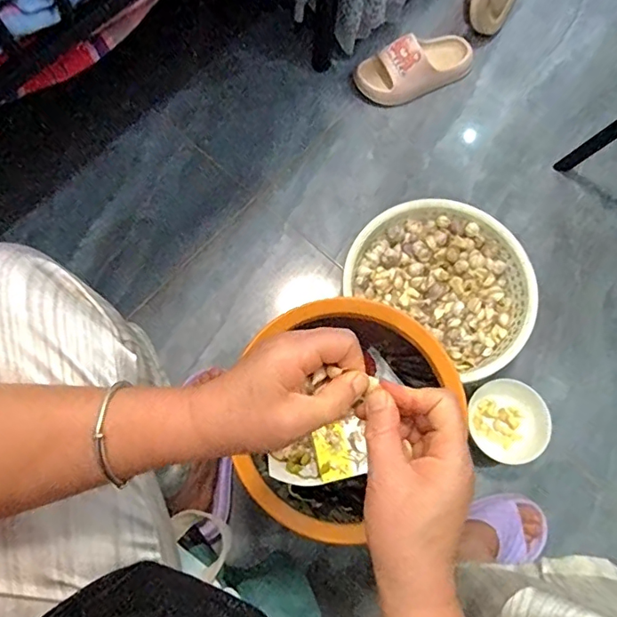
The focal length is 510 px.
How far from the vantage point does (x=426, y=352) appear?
0.61m

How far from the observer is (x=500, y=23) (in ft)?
3.40

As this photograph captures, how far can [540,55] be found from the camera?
1025mm

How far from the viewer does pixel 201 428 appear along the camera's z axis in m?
0.33

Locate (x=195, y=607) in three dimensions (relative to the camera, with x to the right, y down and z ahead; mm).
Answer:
(-93, 244, 417)

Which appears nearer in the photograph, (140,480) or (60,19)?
(140,480)

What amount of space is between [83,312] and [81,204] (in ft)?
1.94

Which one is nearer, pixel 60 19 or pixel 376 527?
pixel 376 527

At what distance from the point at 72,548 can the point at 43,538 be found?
2.4cm

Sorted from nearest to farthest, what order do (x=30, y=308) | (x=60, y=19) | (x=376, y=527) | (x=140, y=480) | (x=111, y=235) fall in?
1. (x=376, y=527)
2. (x=30, y=308)
3. (x=140, y=480)
4. (x=60, y=19)
5. (x=111, y=235)

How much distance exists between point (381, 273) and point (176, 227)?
1.275 ft

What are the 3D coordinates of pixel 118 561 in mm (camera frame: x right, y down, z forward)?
(-154, 205, 413)

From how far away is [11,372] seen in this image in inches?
14.61

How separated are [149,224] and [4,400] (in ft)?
2.13

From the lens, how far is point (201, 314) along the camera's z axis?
0.89 metres

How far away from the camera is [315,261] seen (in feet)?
2.96

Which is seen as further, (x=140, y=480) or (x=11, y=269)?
(x=140, y=480)

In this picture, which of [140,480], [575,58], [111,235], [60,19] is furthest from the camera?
[575,58]

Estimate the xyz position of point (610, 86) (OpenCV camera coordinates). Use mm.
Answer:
(600, -441, 1014)

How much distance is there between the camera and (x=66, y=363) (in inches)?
15.62

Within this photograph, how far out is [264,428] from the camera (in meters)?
0.32

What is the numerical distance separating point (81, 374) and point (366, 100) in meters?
0.79

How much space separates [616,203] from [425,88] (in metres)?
0.41
